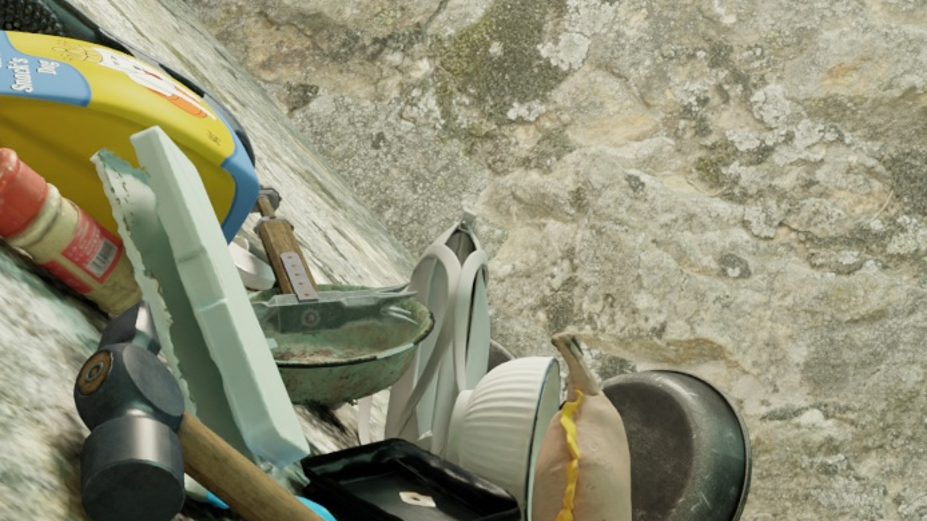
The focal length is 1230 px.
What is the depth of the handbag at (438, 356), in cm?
92.0
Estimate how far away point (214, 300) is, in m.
0.652
